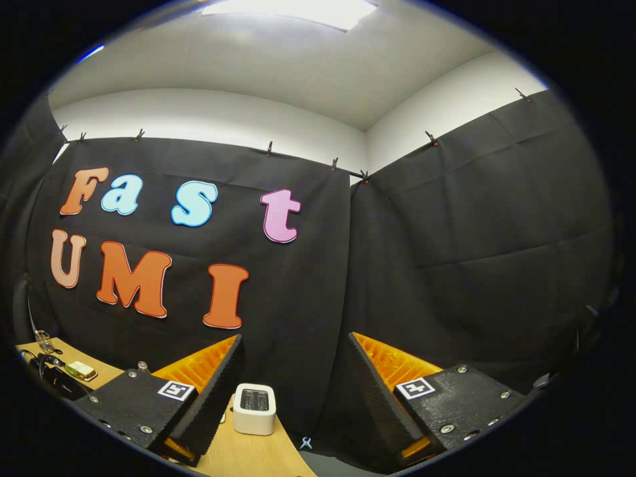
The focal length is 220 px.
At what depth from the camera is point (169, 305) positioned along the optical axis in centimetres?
61.2

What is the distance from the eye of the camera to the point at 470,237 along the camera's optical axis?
1.778ft

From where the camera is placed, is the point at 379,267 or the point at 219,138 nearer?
the point at 379,267

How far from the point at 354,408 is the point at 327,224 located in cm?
89.9

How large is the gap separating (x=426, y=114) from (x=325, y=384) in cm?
206.7

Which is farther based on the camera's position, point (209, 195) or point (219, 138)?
point (219, 138)

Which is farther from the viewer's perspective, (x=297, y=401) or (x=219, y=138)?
(x=219, y=138)

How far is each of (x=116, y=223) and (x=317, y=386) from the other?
3.723 feet

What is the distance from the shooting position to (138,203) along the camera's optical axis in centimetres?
63.2

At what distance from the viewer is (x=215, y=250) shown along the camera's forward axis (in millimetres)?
728

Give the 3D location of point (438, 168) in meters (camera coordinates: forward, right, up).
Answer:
(0.689, 0.452, 0.301)

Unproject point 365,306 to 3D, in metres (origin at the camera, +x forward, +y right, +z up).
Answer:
(0.831, 0.199, -0.304)

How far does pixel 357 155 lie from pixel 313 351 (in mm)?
1983

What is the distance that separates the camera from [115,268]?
1.761 ft

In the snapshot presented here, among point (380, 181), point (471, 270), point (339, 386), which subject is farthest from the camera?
point (380, 181)

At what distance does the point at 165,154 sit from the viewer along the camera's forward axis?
72.2 centimetres

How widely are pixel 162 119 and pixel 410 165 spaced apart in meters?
1.82

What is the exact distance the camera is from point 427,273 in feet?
2.15

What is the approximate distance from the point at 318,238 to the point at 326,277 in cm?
18.5

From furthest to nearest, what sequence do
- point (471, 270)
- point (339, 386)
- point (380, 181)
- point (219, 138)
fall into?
1. point (219, 138)
2. point (380, 181)
3. point (339, 386)
4. point (471, 270)

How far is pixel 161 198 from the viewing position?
681mm

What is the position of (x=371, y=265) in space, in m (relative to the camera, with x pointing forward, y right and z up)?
(0.876, 0.222, -0.123)

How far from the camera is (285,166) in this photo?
953 mm
